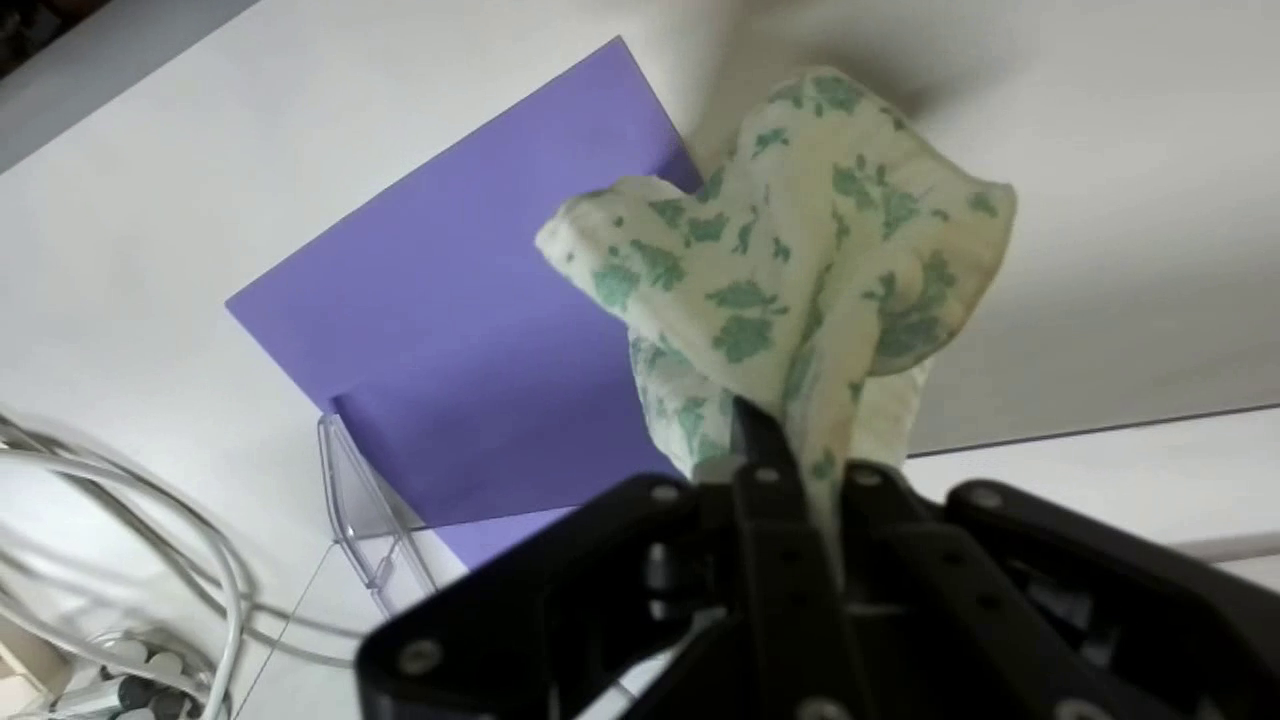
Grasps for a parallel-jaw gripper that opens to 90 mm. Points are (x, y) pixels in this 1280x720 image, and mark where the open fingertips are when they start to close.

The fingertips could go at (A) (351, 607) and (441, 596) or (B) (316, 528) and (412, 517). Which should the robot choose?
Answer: B

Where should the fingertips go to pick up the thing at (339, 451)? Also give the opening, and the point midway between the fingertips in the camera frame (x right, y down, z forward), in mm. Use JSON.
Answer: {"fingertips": [[330, 515], [392, 510]], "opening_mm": 41, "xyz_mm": [-176, 93, 456]}

